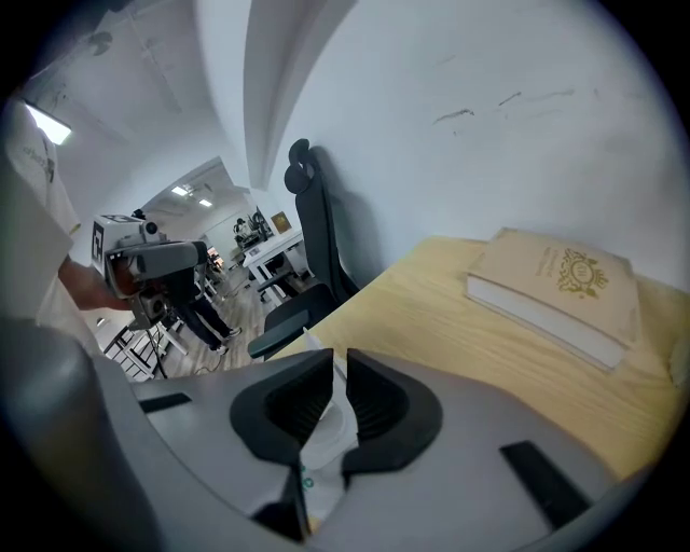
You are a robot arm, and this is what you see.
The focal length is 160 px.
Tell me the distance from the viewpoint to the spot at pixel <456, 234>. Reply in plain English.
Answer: 13.2 inches from the camera.
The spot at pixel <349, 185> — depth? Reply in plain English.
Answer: The spot at pixel <349, 185> sits about 22.0 inches away.
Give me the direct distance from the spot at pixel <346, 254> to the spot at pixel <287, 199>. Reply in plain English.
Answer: About 33.6 inches, straight-line.
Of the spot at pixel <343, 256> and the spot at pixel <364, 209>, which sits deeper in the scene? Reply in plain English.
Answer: The spot at pixel <343, 256> is more distant.
